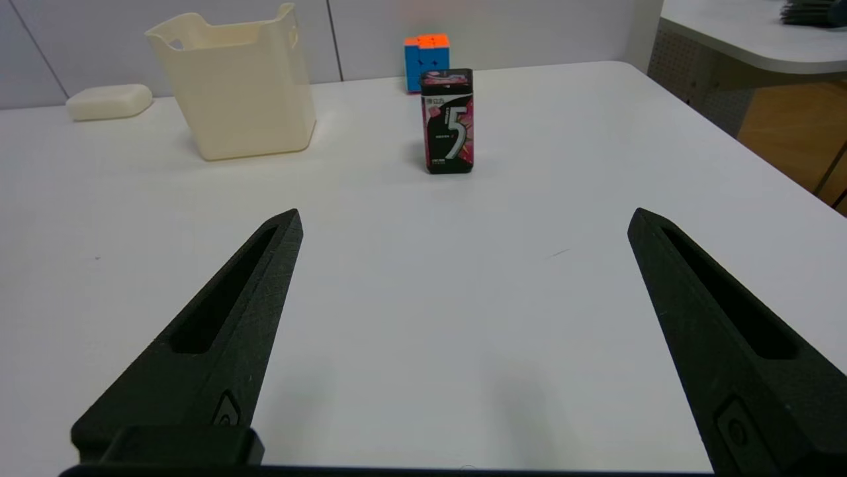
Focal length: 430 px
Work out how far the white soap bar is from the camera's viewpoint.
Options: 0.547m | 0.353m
0.547m
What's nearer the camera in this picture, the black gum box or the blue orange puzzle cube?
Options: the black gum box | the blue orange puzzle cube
the black gum box
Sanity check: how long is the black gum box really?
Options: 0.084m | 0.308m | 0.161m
0.084m
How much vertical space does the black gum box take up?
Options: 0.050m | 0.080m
0.080m
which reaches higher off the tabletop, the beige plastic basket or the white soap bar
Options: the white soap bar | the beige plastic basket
the beige plastic basket
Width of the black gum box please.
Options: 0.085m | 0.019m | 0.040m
0.040m
